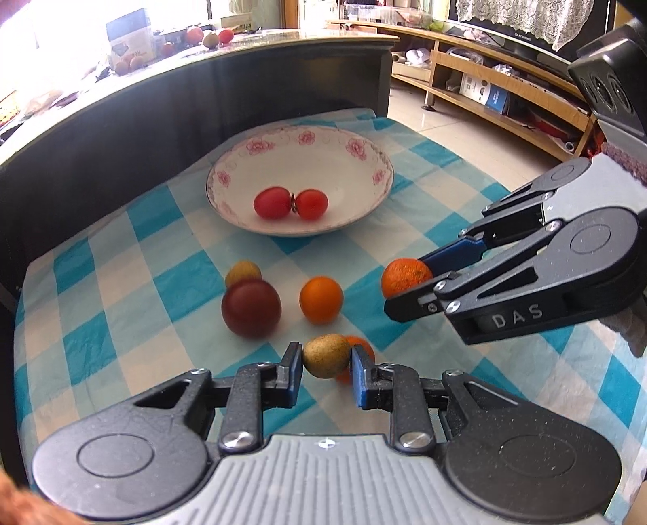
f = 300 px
how much further is the white flowered bowl seen at (363,189) than the dark red plum seen at (250,308) from the cam
Reply in plain English.
The camera's distance to the white flowered bowl seen at (363,189) is greater than its distance to the dark red plum seen at (250,308) by 10.0 centimeters.

How far into the scene is the small tan-brown fruit seen at (325,355), counting from the camera? Reply in plain English.
The depth of the small tan-brown fruit seen at (325,355) is 14.2 centimeters.

Camera distance of the surface at (497,226)? Reply in plain English.
The estimated depth of the surface at (497,226) from the camera is 15.6 centimeters.

Can you tell how far the surface at (242,390) is from the camera? Reply in plain English.
The estimated depth of the surface at (242,390) from the camera is 8.5 centimeters.

What's the extra depth of the surface at (482,108) beyond the surface at (265,286)? Reply in plain English.
The depth gap between the surface at (265,286) and the farther surface at (482,108) is 77.3 centimeters.

How far from the camera would you say the surface at (108,344) is? Reply in plain English.
The distance from the camera to the surface at (108,344) is 19.7 centimeters.

